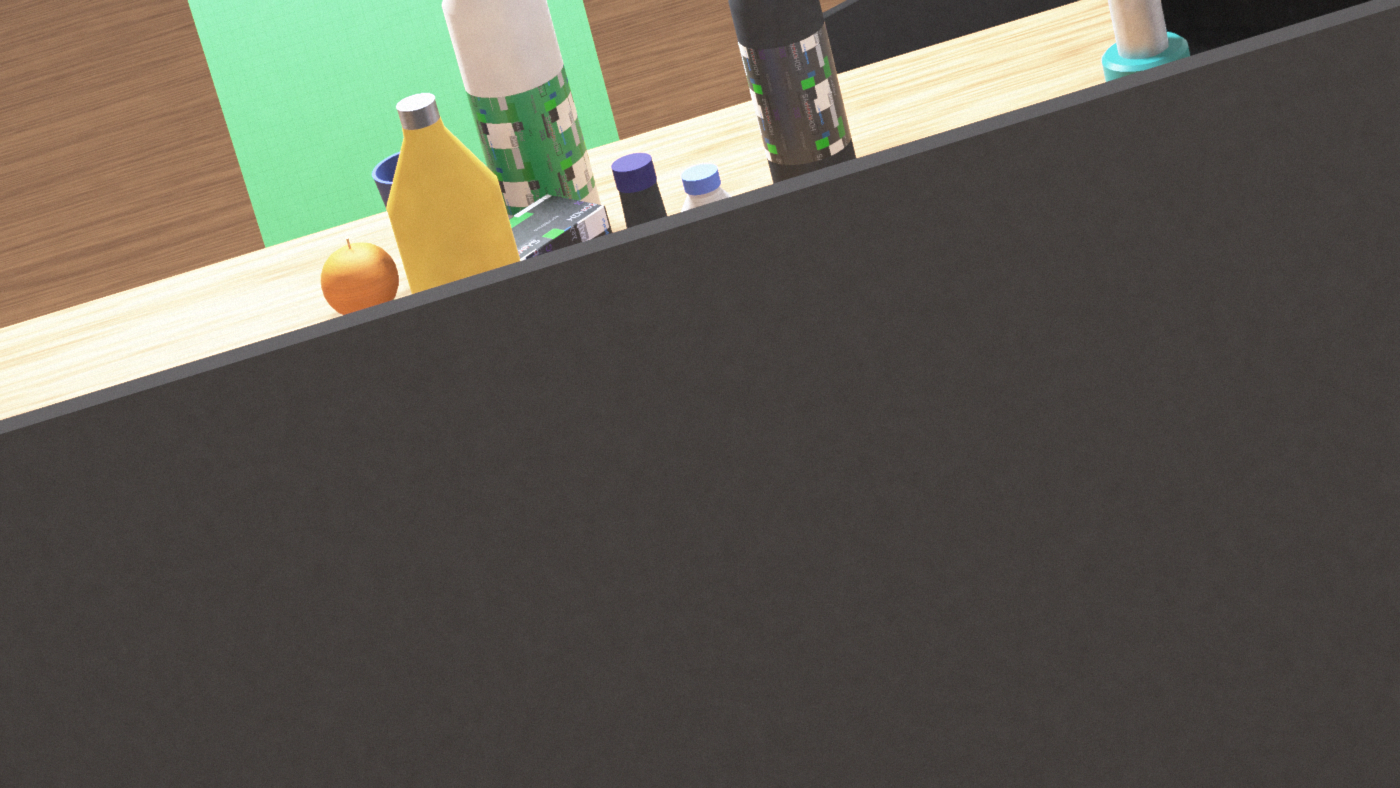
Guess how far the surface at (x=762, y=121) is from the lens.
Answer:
approximately 3.36 m
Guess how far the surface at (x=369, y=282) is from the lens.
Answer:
approximately 3.35 m
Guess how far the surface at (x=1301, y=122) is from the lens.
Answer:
approximately 2.44 m
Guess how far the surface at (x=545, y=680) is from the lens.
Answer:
approximately 2.49 m
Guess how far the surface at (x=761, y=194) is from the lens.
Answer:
approximately 2.39 m
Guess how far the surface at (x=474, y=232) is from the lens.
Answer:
approximately 2.96 m
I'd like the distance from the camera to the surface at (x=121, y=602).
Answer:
approximately 2.41 m
